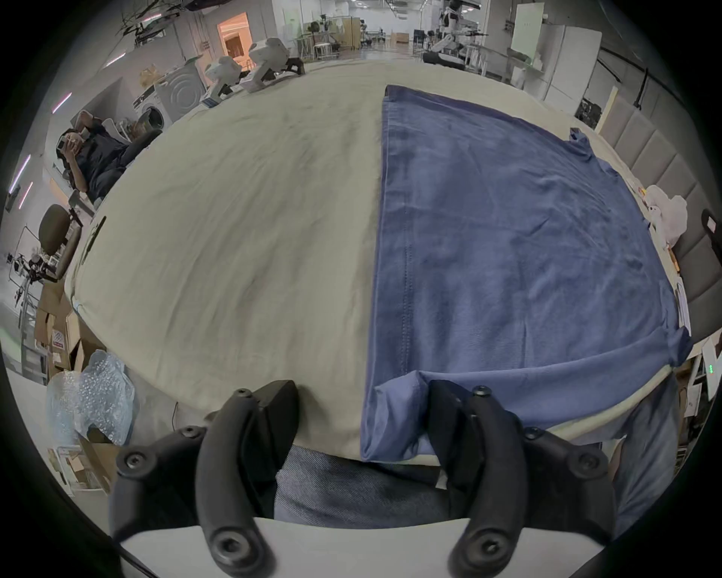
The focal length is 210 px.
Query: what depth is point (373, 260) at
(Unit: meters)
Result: 0.130
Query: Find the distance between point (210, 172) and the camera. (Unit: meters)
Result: 0.190
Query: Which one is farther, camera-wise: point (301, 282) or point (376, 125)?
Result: point (376, 125)
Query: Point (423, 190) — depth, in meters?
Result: 0.153
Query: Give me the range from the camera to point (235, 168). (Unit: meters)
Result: 0.185
